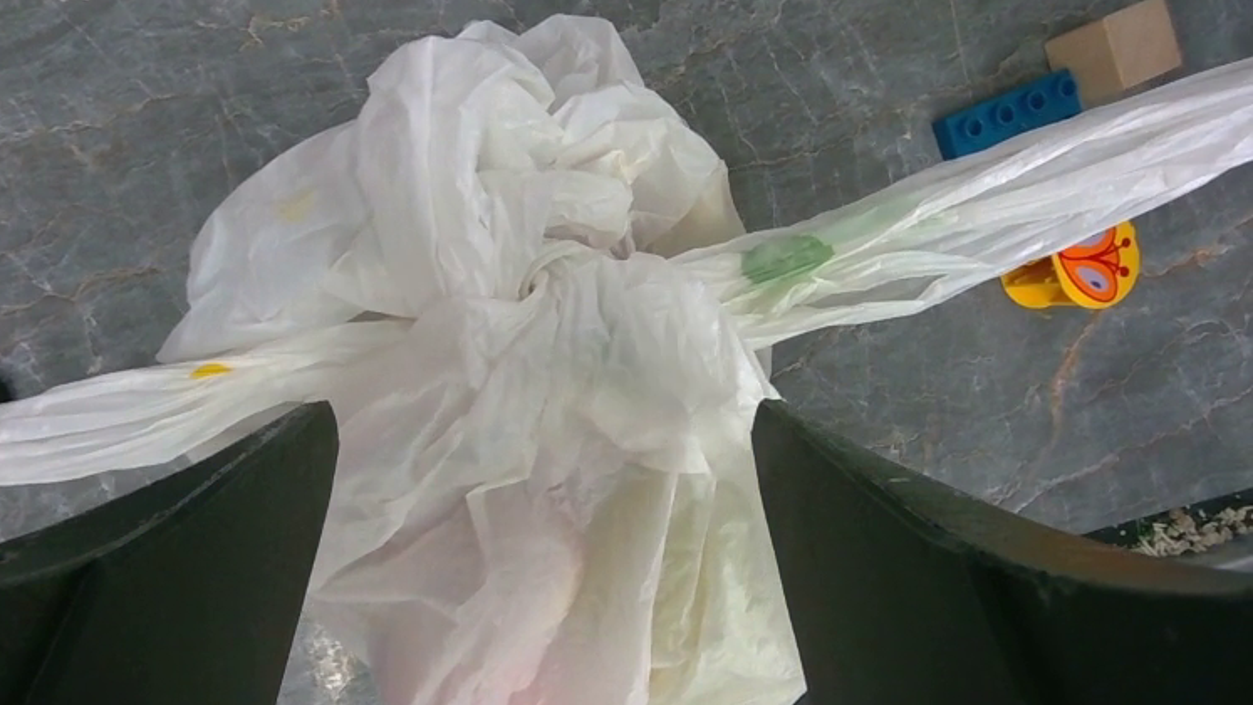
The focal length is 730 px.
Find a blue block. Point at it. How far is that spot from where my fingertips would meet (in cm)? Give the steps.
Where the fingertips would meet: at (543, 421), depth ≈ 14.9 cm
Blue block: at (1032, 106), depth ≈ 30.6 cm
Forward = object depth - fingertip depth = 30.6 - 14.9 = 15.7 cm
Right of the fingertips ≈ 20.5 cm
Down from the fingertips ≈ -11.4 cm
Straight-line distance = √(forward² + right² + down²) = √(15.7² + 20.5² + (-11.4)²) = 28.2 cm
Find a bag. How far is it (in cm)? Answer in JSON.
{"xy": [435, 286], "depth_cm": 16.4}
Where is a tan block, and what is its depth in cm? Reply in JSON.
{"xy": [1117, 52], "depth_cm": 29.1}
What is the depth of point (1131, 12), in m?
0.29
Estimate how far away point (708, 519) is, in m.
0.19
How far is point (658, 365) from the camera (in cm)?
16.5
